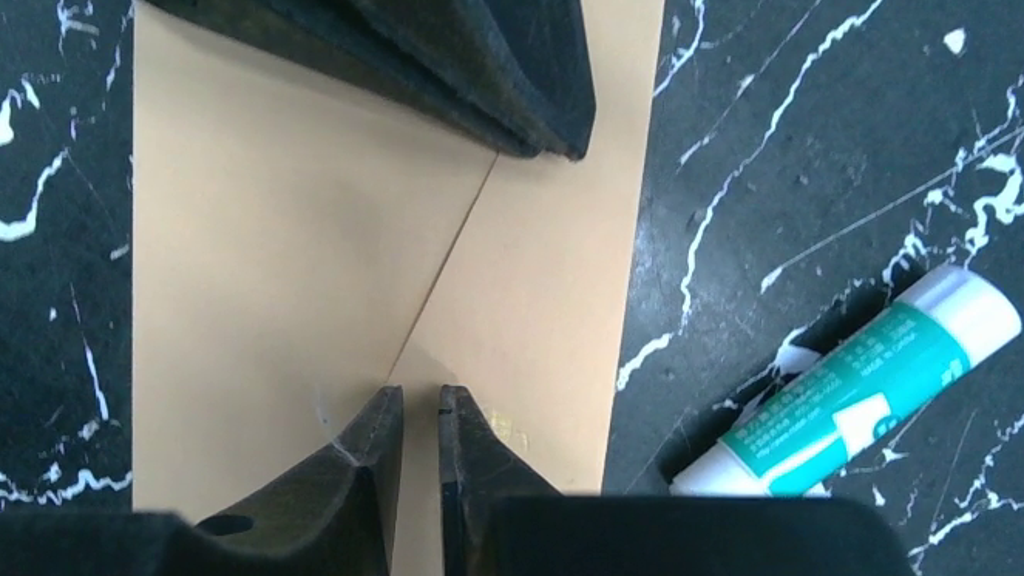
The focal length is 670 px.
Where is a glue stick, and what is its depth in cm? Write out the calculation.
Position in the image: (949, 321)
Edges: (816, 363), (874, 441)
Size in pixels = √((874 - 816)² + (441 - 363)²) = 97 px
Real size ≈ 1.9 cm
Distance from the camera = focal length · real size / size in pixels = 670 · 1.9 / 97 = 13.1 cm
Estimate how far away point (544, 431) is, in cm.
15.4
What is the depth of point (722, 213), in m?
0.15
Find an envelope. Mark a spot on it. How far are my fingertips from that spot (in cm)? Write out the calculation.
Where the fingertips would meet: at (416, 401), depth ≈ 14.9 cm
Envelope: at (366, 257), depth ≈ 14.7 cm
Ahead = object depth - fingertip depth = 14.7 - 14.9 = -0.2 cm
Right of the fingertips ≈ -1.1 cm
Down from the fingertips ≈ -3.2 cm
Straight-line distance = √(ahead² + right² + down²) = √((-0.2)² + (-1.1)² + (-3.2)²) = 3.4 cm
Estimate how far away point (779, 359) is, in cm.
15.2
